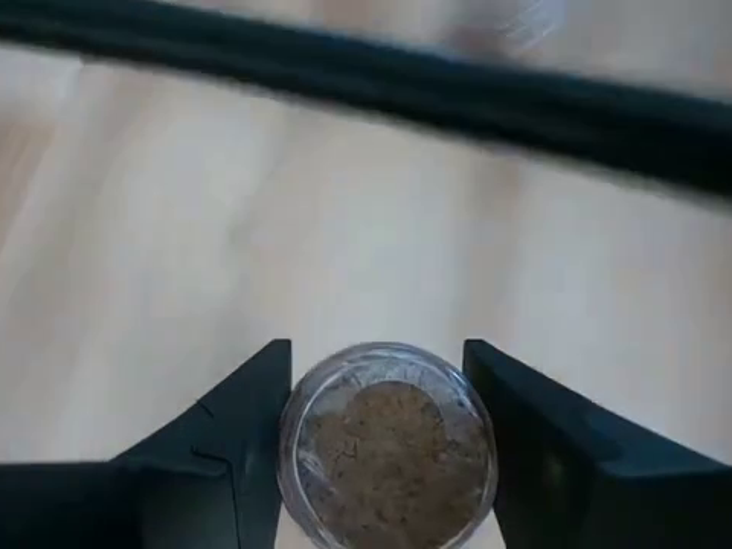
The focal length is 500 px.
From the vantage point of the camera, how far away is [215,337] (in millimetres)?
172

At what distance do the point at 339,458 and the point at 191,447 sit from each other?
0.087 feet

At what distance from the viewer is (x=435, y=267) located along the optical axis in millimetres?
186

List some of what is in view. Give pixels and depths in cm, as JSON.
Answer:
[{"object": "small cork-topped jar", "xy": [388, 444], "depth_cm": 7.9}]

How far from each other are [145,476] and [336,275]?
146 mm

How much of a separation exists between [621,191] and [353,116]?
0.111m

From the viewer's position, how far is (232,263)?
0.180 metres

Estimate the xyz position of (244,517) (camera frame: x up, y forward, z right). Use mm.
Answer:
(-32, 64, -16)

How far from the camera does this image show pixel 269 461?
0.076m

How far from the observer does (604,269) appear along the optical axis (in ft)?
0.626

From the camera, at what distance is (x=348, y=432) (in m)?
0.079

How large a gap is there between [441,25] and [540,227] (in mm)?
102

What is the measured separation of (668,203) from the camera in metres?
0.202

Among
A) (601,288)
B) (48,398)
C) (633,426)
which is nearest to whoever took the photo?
(633,426)

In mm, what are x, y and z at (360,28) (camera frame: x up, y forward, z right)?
(108, 217, -3)

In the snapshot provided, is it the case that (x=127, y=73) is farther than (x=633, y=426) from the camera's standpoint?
Yes

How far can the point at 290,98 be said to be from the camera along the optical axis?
0.204 m

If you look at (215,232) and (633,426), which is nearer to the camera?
(633,426)
